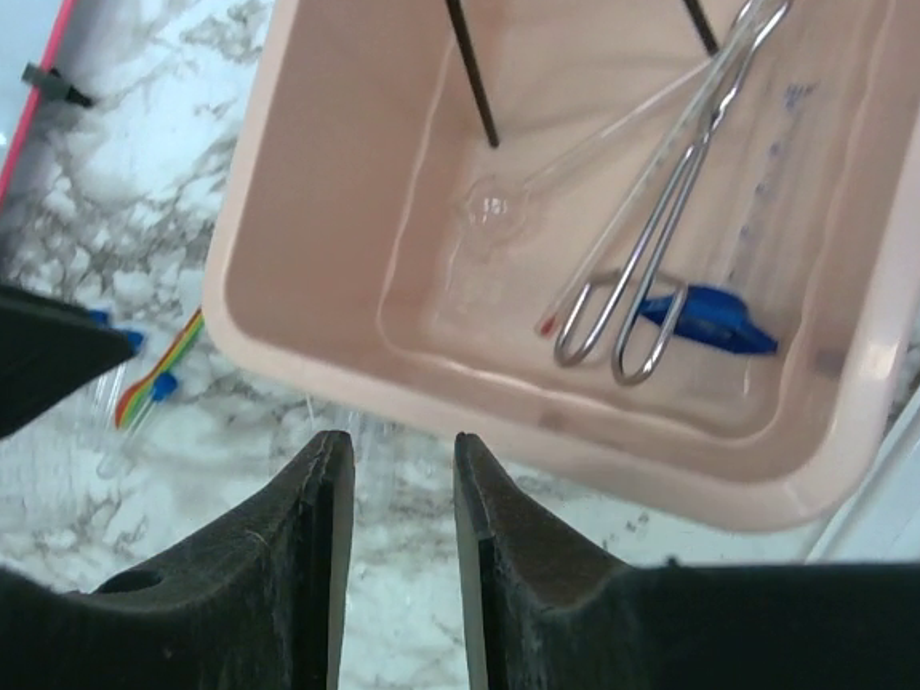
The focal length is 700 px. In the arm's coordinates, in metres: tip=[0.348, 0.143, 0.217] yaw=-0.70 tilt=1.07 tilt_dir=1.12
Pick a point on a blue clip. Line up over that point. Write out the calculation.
Blue clip: at (717, 325)
Going straight down, the gripper lands at: (589, 452)
Offset right in the picture ≈ 0.060 m
Offset up in the picture ≈ 0.048 m
Picture right, in the arm's axes = (cos(yaw), sin(yaw)) = (cos(-0.70), sin(-0.70)) = (0.765, -0.644)
Picture up, in the arm's axes = (-sin(yaw), cos(yaw)) = (0.644, 0.765)
Move = offset right × picture right + offset up × picture up = 0.060 × (0.765, -0.644) + 0.048 × (0.644, 0.765) = (0.077, -0.002) m
Goal = tip + move = (0.348, 0.143) + (0.077, -0.002) = (0.425, 0.141) m
Distance to move = √(0.077² + (-0.002)²) = 0.077 m
Lined up before moving (within 0.02 m)? 0.077 ≥ 0.02, so no
